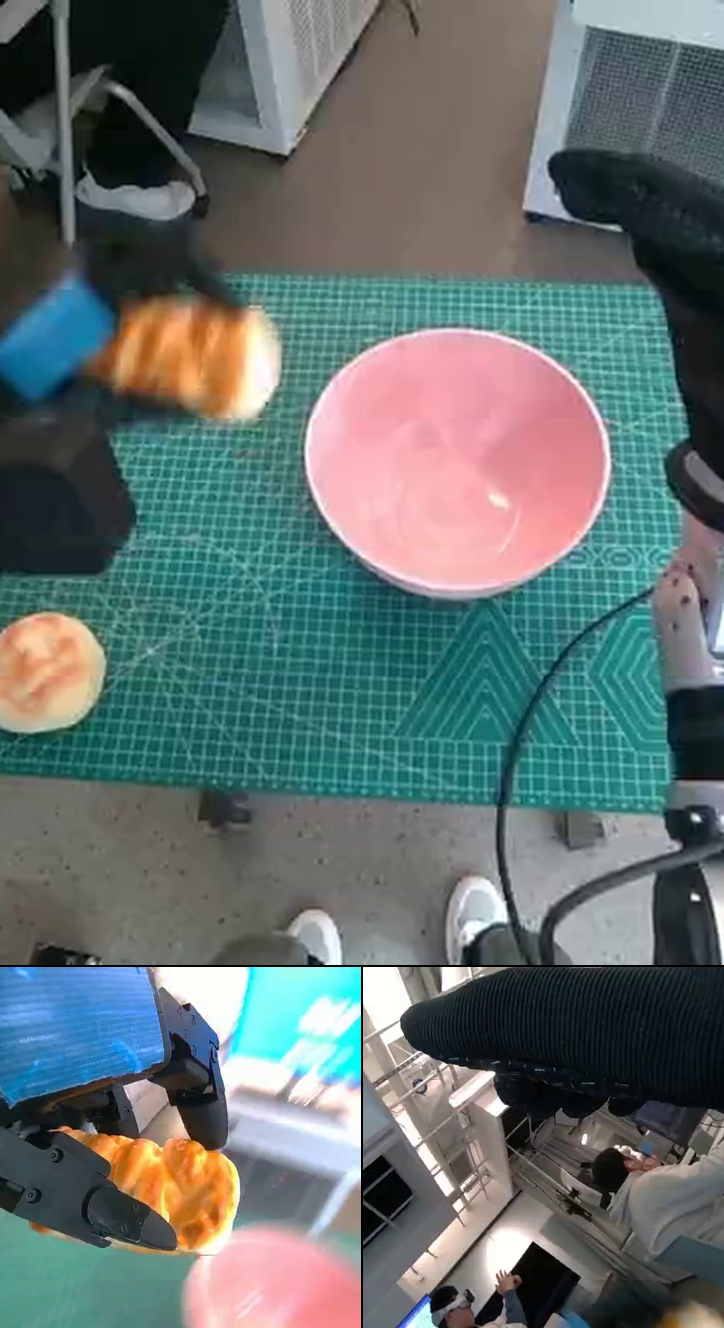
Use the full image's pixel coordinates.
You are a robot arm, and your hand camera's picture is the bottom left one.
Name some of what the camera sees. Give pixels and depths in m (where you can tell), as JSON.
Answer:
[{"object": "blurred pink bowl", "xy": [285, 1283], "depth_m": 0.313}, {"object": "bread", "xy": [187, 1194]}]

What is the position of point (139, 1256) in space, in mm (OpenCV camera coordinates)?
(-52, 136, 367)

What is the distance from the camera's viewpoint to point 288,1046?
3.332ft

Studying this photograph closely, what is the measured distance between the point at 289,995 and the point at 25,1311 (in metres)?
1.036

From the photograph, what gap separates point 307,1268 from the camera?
0.313 meters

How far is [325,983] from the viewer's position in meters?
0.902

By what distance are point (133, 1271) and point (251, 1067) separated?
90.3 centimetres

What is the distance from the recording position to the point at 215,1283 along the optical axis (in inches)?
10.77

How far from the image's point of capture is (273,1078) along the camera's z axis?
1.065m

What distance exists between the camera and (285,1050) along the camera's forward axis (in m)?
1.024

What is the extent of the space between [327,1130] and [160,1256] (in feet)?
2.599

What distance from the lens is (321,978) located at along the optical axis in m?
0.897

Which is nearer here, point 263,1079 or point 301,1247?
point 301,1247

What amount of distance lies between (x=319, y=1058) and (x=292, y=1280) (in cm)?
90.3

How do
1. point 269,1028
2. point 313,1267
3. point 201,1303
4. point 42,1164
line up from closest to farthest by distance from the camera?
point 42,1164
point 201,1303
point 313,1267
point 269,1028

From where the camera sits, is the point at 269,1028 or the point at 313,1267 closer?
the point at 313,1267

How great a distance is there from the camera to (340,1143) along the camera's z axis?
957 mm

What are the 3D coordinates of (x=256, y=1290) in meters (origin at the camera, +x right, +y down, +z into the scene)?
(0.080, 0.151, 0.310)
